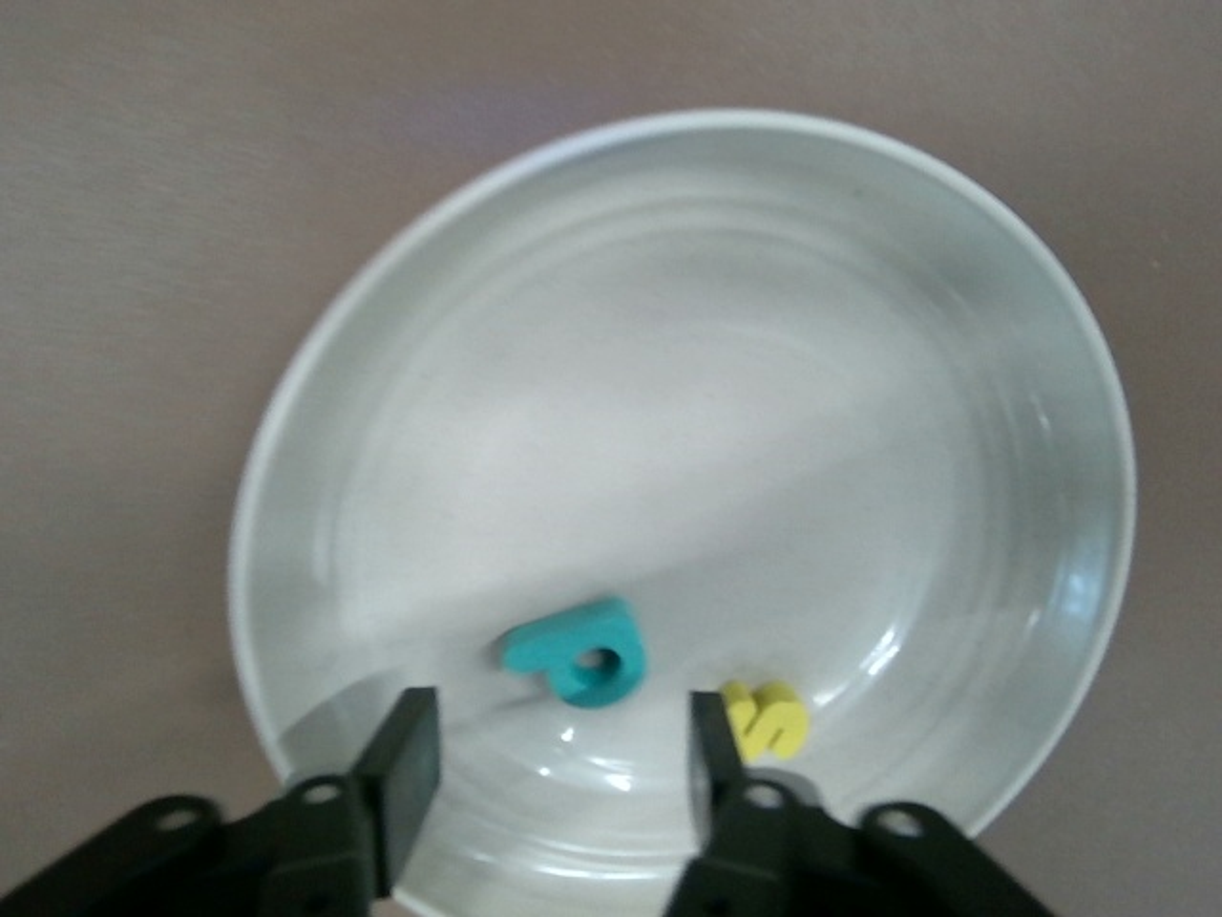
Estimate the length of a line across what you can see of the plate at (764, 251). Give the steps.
Physical size: about 19.2 cm
Opposite edges: (229, 622), (1123, 397)
Size in pixels = sqrt((1123 - 229)^2 + (622 - 397)^2) = 922 px
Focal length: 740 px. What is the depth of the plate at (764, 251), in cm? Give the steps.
Depth = focal length * physical size / size in pixels = 740 * 19.2 / 922 = 15.4 cm
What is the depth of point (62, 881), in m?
0.095
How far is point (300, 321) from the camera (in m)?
0.155
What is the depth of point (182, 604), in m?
0.166
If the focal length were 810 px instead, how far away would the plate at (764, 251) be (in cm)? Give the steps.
Depth = focal length * physical size / size in pixels = 810 * 19.2 / 922 = 16.9 cm
